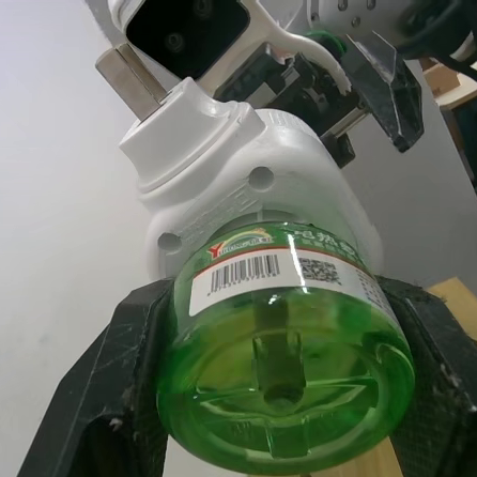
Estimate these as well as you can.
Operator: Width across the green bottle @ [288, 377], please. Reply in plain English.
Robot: I'd say 0.038 m.
